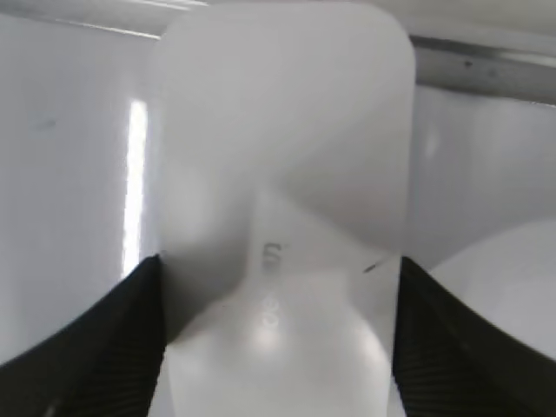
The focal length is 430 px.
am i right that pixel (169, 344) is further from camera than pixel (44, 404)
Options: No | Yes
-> Yes
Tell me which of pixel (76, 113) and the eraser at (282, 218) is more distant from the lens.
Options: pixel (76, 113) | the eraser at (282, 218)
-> pixel (76, 113)
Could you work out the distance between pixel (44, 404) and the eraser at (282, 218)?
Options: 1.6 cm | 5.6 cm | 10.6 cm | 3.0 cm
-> 5.6 cm
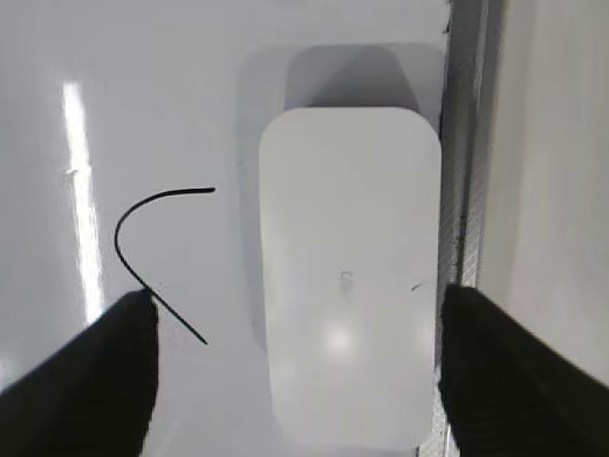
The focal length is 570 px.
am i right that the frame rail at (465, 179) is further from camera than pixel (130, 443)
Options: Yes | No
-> Yes
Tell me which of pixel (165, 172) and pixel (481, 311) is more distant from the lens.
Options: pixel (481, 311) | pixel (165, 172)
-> pixel (165, 172)
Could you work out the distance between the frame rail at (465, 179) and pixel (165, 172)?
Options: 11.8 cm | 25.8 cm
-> 11.8 cm
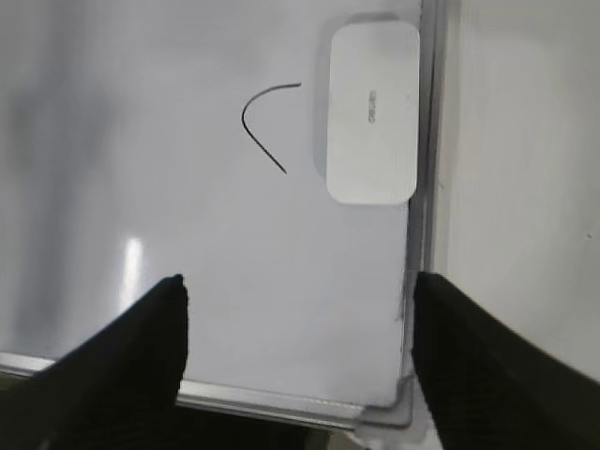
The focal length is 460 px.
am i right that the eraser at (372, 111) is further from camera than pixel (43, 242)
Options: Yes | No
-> No
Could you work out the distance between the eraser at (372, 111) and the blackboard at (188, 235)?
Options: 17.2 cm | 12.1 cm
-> 17.2 cm
